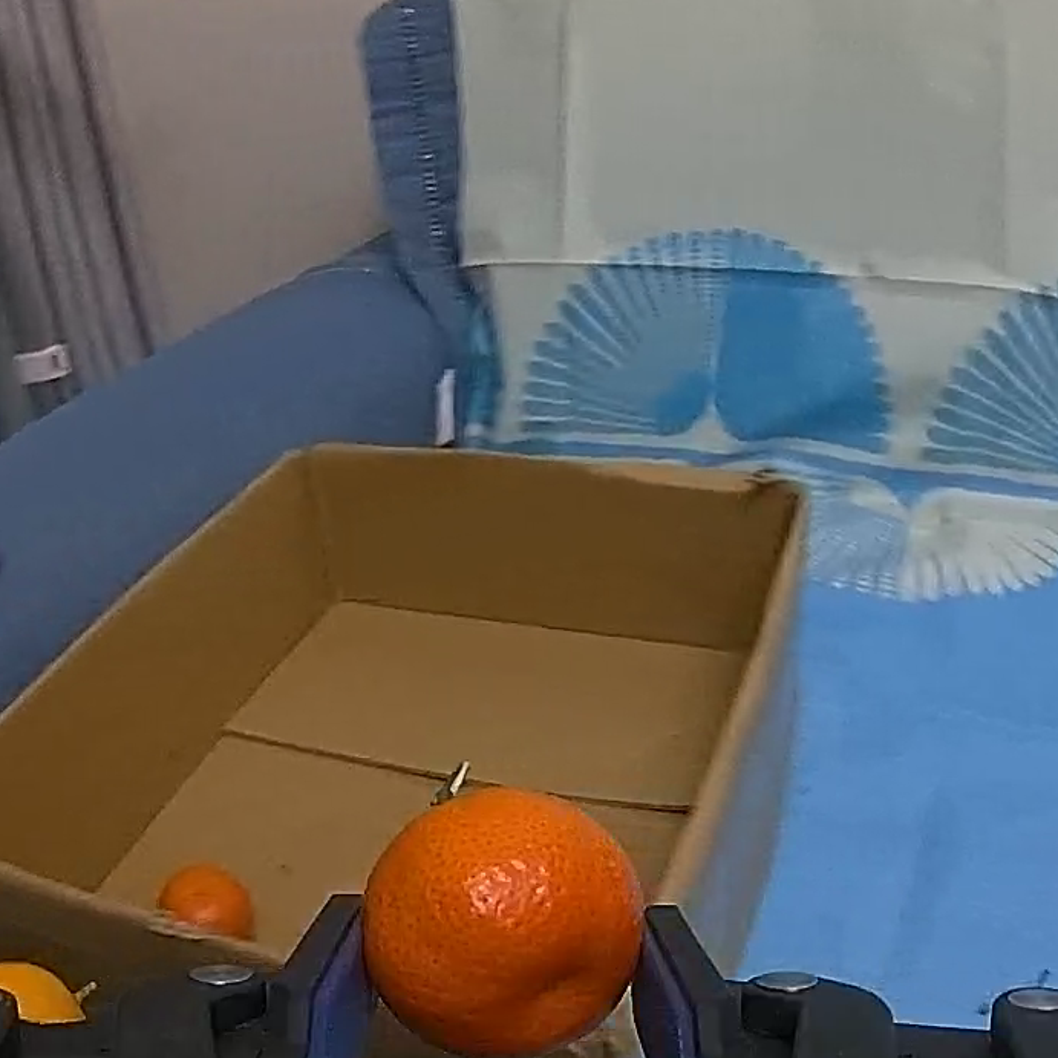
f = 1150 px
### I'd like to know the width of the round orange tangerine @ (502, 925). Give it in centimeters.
The round orange tangerine @ (502, 925): about 3.3 cm.

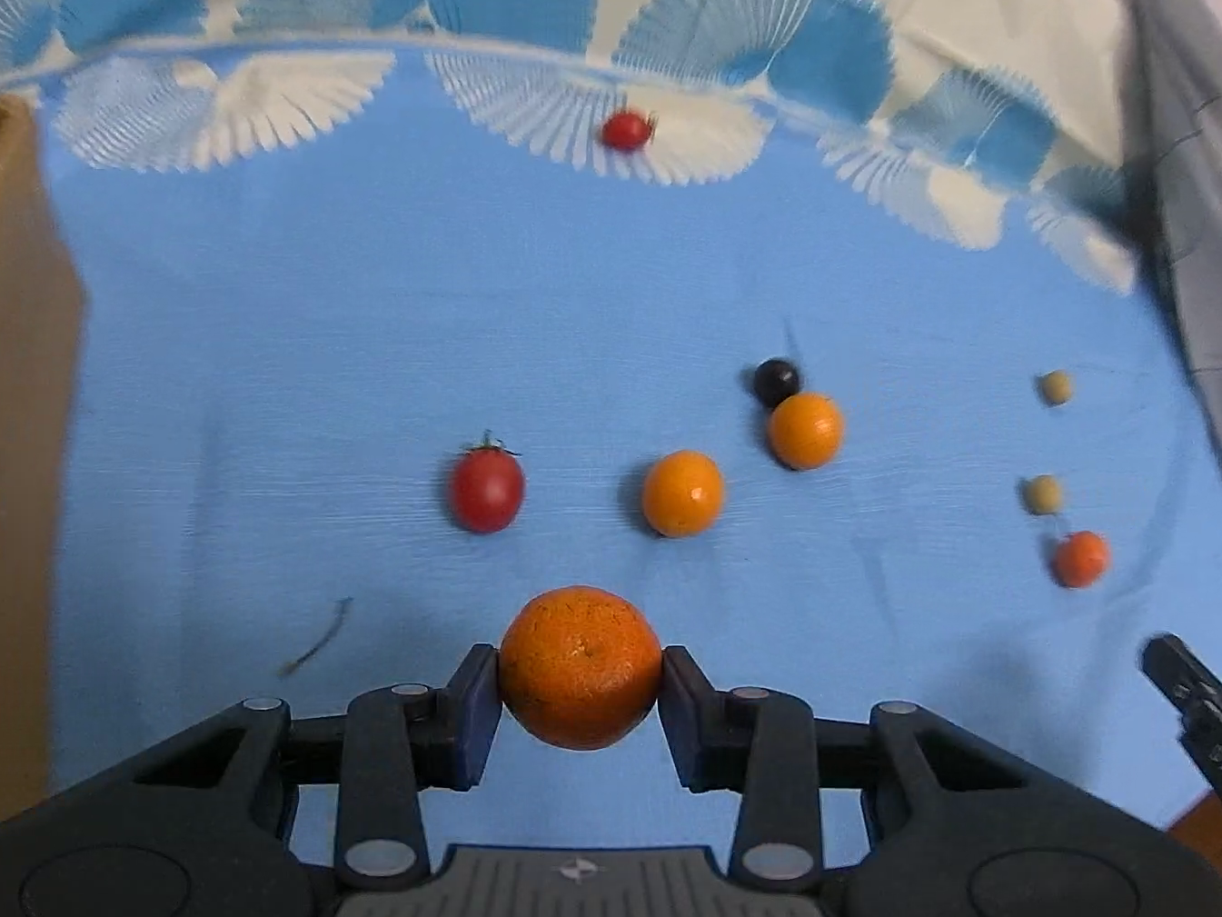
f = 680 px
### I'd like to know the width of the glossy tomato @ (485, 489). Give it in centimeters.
The glossy tomato @ (485, 489): about 3.3 cm.

